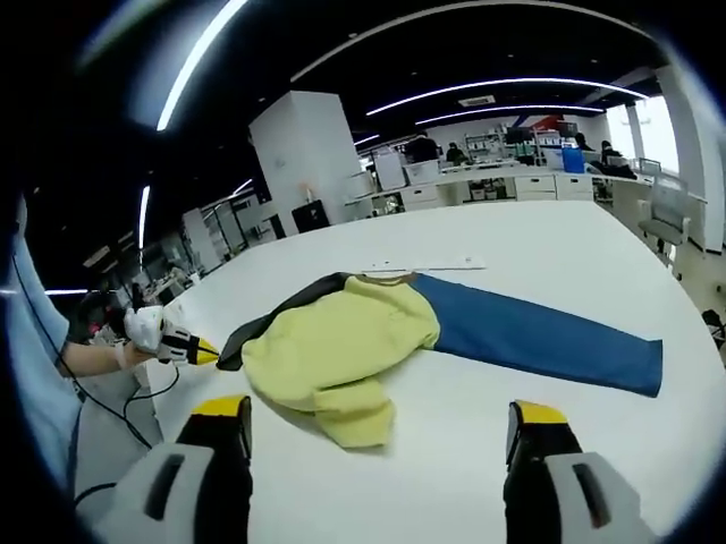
In the actual world, the thin pale strip @ (x=425, y=265) is how far from the blue sleeve @ (x=545, y=340) in metres? Reply in plain English.
It's about 0.31 m.
I want to know how far the white table @ (x=454, y=453) is from pixel (x=238, y=338). Give it in metres. Reply in plain English.
Roughly 0.44 m.
Next: the thin pale strip @ (x=425, y=265) or the white table @ (x=454, y=453), which is closer to the camera? Reply in plain English.
The white table is the nearer one.
closer one? pixel (x=238, y=338) / the blue sleeve @ (x=545, y=340)
Reply in plain English.
The blue sleeve @ (x=545, y=340), it seems.
Which of the two, pixel (x=298, y=117) or pixel (x=467, y=193), is further from the camera? Reply in plain English.
pixel (x=467, y=193)
Which one is more in the foreground, pixel (x=241, y=219) or pixel (x=344, y=158)? Reply in plain English.
Pixel (x=344, y=158), I think.
Out of pixel (x=199, y=257) and pixel (x=346, y=478), which is closer in? Reply in plain English.
Looks like pixel (x=346, y=478).
